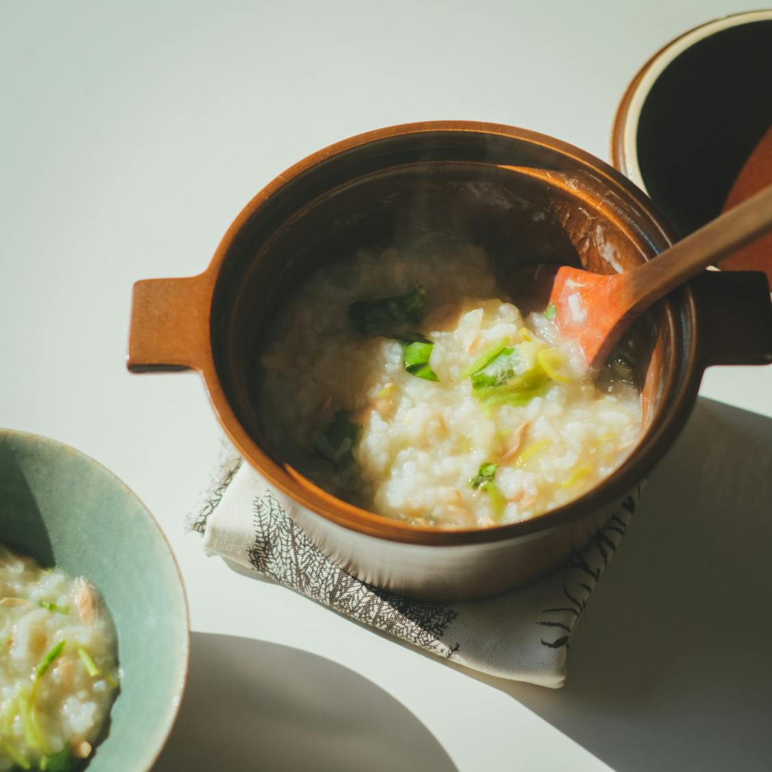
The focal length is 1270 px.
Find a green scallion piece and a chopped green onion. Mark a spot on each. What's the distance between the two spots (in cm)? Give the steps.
Green scallion piece: pixel (30, 724), depth ~ 44.6 cm
Chopped green onion: pixel (514, 391), depth ~ 50.3 cm
Difference across the image ~ 21.0 cm
Depth difference = 50.3 - 44.6 = 5.7 cm
Total distance = sqrt(difference across the image**2 + depth difference**2) = sqrt(21.0**2 + 5.7**2) = 21.8 cm
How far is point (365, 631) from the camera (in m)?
0.515
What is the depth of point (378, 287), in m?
0.537
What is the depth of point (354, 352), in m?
0.520
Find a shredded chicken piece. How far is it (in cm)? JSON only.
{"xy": [84, 601], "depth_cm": 48.2}
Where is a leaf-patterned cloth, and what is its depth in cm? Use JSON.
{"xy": [425, 625], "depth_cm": 49.7}
